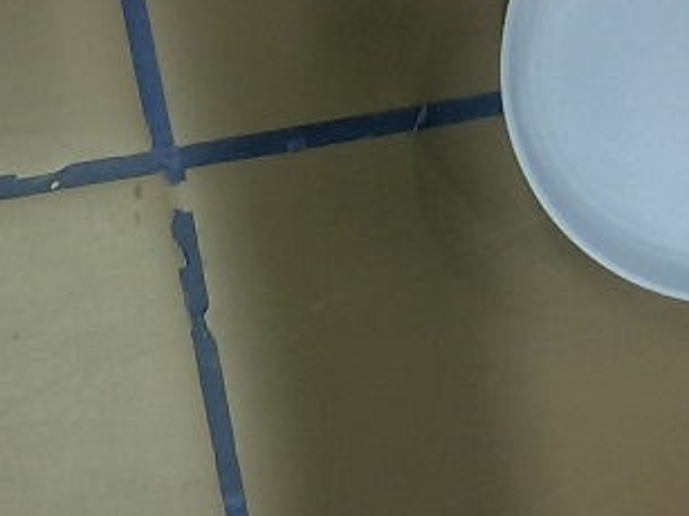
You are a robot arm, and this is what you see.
From the spot at pixel (654, 384), how far is the spot at pixel (409, 413)? Give it in cm. 10.6 cm
depth from camera for the spot at pixel (369, 79)
Give it in cm. 42.2 cm
What's the camera depth reading for the spot at pixel (654, 384)? Give it in cm. 47.0 cm
What's the length of the vector from the spot at pixel (124, 37) to the spot at pixel (178, 279)? Give it in cm. 10.3 cm
The spot at pixel (124, 37) is how far from the camera? Give it in cm. 40.5 cm
What's the z-distance of the spot at pixel (79, 171) from the camera? Give it in cm. 41.7 cm
